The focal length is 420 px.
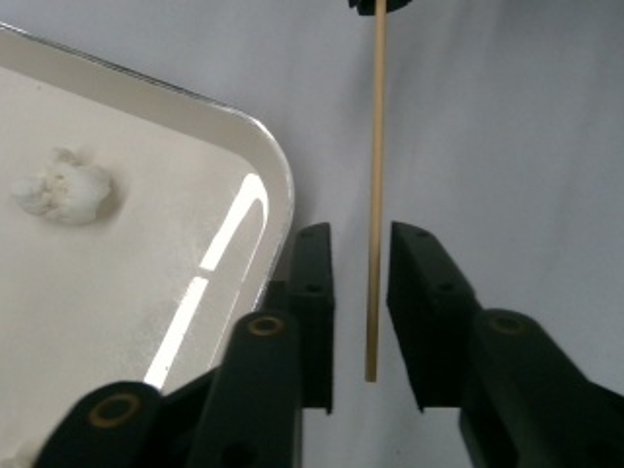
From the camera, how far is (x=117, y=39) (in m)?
0.154

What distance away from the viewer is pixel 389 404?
0.134 meters

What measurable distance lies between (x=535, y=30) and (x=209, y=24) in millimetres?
121

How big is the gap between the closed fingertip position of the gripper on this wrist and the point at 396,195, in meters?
0.042

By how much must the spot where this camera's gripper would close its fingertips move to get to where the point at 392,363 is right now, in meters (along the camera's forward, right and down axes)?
(0.023, 0.015, 0.034)

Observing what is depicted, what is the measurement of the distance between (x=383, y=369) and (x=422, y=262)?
0.216ft

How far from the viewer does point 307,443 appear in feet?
0.434

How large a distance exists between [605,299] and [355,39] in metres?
0.126

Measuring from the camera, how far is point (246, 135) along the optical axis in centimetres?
13.4

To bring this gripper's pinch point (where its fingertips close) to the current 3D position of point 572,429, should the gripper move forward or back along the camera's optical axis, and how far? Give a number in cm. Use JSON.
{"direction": "back", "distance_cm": 6.7}

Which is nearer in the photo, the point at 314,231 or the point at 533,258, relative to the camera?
the point at 314,231

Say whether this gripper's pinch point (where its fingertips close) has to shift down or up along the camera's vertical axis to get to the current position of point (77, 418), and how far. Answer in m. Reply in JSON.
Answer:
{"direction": "down", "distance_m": 0.017}

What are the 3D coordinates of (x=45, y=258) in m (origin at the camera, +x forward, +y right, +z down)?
(0.137, -0.086, 0.008)

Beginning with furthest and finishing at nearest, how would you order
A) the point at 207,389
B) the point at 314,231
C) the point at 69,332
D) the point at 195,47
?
1. the point at 195,47
2. the point at 69,332
3. the point at 314,231
4. the point at 207,389

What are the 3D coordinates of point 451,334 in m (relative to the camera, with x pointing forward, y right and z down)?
(0.069, 0.023, 0.017)

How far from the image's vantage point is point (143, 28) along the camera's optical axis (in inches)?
6.10

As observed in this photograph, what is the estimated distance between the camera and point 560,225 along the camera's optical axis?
0.144m

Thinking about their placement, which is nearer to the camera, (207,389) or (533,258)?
(207,389)

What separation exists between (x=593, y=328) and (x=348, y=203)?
3.61 inches

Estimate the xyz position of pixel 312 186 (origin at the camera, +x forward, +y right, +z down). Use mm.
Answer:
(146, 0, -16)

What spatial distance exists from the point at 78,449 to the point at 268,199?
0.100 metres

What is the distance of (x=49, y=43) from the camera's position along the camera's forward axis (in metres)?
0.131

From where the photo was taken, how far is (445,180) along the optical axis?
0.147 m

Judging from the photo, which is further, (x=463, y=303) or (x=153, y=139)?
(x=153, y=139)

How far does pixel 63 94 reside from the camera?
0.479 feet

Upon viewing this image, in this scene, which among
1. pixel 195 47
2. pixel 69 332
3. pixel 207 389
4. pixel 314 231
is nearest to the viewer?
pixel 207 389
